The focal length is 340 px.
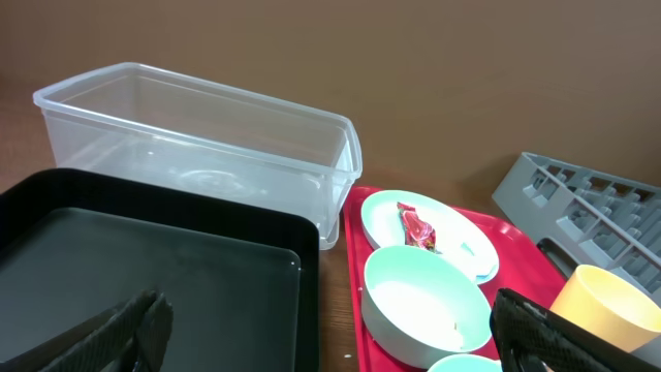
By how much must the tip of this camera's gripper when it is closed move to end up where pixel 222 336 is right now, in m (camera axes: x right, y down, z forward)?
(-0.083, 0.082, 0.163)

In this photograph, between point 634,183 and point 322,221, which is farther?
point 634,183

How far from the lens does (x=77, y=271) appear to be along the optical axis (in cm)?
27.2

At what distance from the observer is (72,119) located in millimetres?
296

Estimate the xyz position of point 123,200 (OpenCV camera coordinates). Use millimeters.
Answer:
(-206, 14, 329)

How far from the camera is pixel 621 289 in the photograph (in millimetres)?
331

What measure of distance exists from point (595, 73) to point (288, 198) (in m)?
0.577

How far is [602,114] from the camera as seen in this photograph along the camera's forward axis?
0.602 metres

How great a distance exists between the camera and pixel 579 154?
0.641 meters

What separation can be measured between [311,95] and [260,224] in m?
0.286

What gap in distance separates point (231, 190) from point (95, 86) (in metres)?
0.201

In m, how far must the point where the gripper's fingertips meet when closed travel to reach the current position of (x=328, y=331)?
0.216

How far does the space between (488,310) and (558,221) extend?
284 mm

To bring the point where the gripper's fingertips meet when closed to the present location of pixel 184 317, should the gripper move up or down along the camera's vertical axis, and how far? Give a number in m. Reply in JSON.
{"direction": "down", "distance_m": 0.069}

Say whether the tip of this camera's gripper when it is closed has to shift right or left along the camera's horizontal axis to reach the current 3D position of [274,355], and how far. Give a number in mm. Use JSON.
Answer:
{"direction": "left", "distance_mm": 43}

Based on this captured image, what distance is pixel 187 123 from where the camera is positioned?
0.459 meters

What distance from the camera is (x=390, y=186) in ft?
1.857

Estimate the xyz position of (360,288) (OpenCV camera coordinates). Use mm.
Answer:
(30, 103, 339)

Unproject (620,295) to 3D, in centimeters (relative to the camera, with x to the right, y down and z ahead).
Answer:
(28.7, 10.7, 33.0)

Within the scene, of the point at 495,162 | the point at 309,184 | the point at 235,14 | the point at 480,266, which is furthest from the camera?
the point at 495,162

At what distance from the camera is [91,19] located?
483 mm

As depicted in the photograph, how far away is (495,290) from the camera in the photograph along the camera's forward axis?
1.299 ft

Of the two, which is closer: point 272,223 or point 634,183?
point 272,223

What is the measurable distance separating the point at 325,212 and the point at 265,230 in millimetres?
66

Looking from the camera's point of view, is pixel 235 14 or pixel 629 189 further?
pixel 629 189

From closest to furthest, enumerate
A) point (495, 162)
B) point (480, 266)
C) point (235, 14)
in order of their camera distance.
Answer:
1. point (480, 266)
2. point (235, 14)
3. point (495, 162)

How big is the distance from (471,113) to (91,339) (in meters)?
0.619
